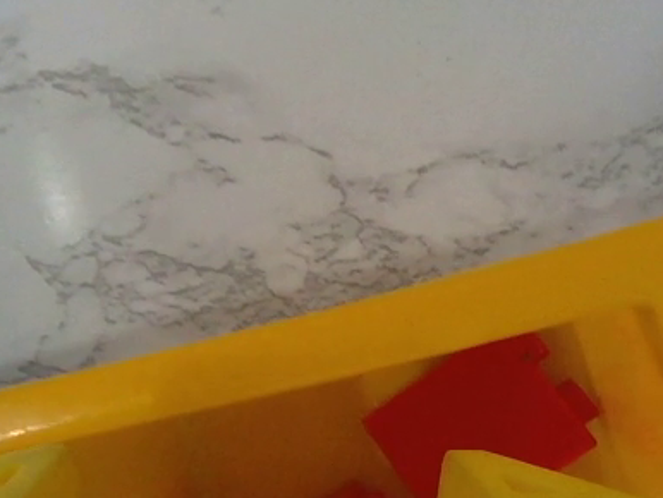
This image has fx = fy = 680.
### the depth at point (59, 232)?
Maybe 19.1 centimeters.

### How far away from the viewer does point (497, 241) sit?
Approximately 17.2 centimeters.

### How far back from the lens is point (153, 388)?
10.2 centimeters, roughly.

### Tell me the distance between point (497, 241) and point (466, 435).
roughly 4.9 centimeters

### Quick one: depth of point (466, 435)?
Roughly 14.8 centimeters.

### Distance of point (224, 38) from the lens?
It's about 18.7 centimeters away.

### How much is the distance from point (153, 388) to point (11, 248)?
My estimate is 11.6 centimeters.

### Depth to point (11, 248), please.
Depth: 19.3 centimeters.

